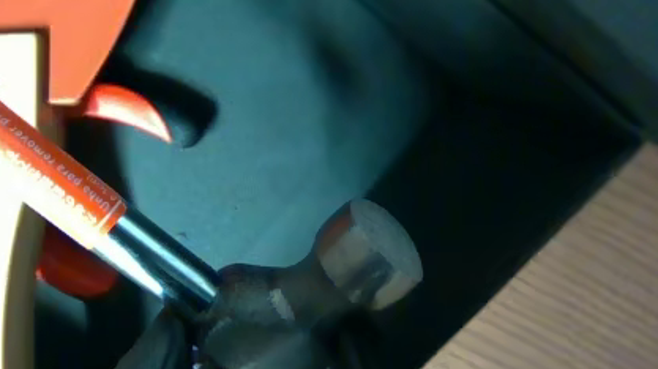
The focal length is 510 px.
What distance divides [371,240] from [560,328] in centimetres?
13.3

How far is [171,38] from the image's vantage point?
0.477ft

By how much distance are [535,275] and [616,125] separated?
10.1 cm

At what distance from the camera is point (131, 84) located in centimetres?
14.8

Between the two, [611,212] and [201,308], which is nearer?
[201,308]

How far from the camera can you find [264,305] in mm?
84

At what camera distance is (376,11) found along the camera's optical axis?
14.9 centimetres

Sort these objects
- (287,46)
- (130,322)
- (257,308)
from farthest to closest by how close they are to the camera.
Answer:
(130,322) → (287,46) → (257,308)

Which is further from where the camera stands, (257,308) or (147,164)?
(147,164)

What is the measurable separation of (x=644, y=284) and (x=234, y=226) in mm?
138

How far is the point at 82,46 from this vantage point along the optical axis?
0.125 meters

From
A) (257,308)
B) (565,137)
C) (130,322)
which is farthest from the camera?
(130,322)

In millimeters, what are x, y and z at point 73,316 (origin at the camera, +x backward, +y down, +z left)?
(-168, 46, 88)

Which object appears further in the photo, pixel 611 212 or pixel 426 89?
pixel 611 212

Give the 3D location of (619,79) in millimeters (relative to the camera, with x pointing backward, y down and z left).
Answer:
(-82, -16, -43)

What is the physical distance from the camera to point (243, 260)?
0.555 ft

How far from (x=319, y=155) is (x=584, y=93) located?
84mm

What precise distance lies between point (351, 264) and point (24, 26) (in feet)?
0.349

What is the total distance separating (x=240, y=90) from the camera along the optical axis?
0.500ft

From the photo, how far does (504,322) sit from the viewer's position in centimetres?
18.7

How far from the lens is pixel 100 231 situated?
8.1 cm

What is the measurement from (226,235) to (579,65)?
11.5 centimetres

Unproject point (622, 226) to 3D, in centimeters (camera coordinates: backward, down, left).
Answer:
(-18.0, 1.3, -9.3)
